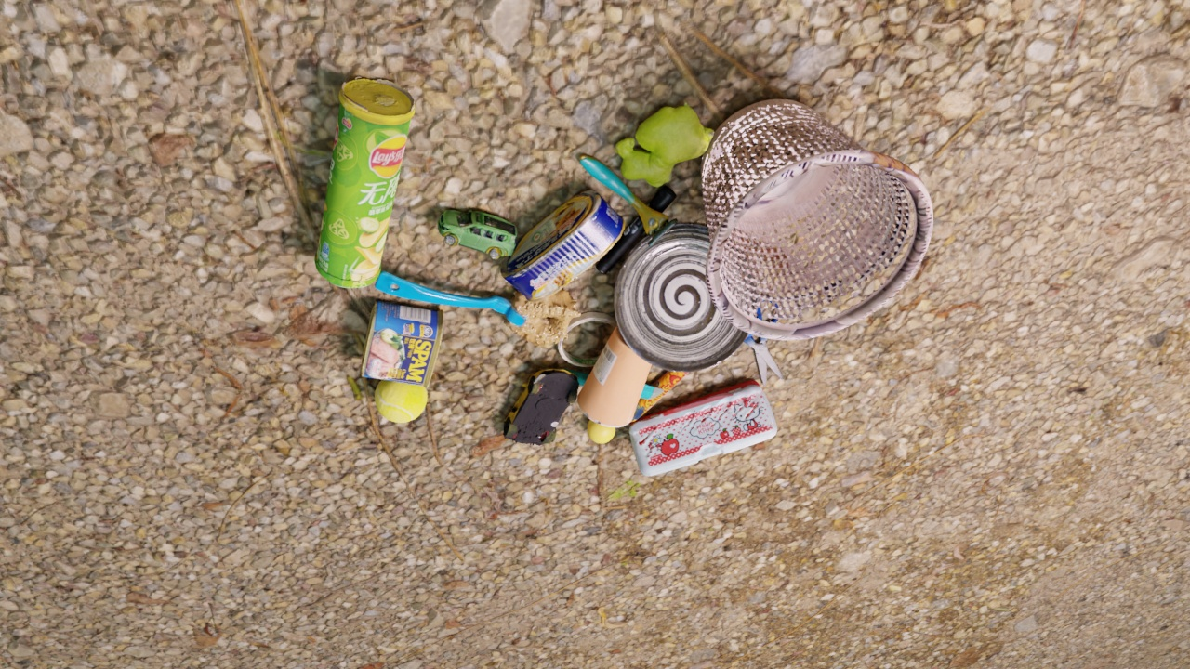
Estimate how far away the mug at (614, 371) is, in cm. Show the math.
Edge pixels: (630, 348), (592, 421)
Actual span across the line of sight ≈ 10.5 cm
Span in pixels = √((630 - 592)² + (421 - 348)²) = 82 px
Focal length ≈ 850 px
Distance = focal length · actual span / span in pixels = 850 · 10.5 / 82 = 108.8 cm
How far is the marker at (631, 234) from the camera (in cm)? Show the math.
Edge pixels: (671, 187), (601, 273)
Actual span across the line of sight ≈ 12.9 cm
Span in pixels = √((671 - 601)² + (273 - 187)²) = 111 px
Distance = focal length · actual span / span in pixels = 850 · 12.9 / 111 = 98.8 cm
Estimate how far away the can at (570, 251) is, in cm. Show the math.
Edge pixels: (512, 286), (611, 207)
Actual span across the line of sight ≈ 14.3 cm
Span in pixels = √((611 - 512)² + (286 - 207)²) = 127 px
Distance = focal length · actual span / span in pixels = 850 · 14.3 / 127 = 95.7 cm
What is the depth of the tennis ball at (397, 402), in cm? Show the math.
Edge pixels: (375, 401), (428, 401)
Actual span across the line of sight ≈ 6.7 cm
Span in pixels = 428 - 375 = 53 px
Distance = focal length · actual span / span in pixels = 850 · 6.7 / 53 = 107.5 cm
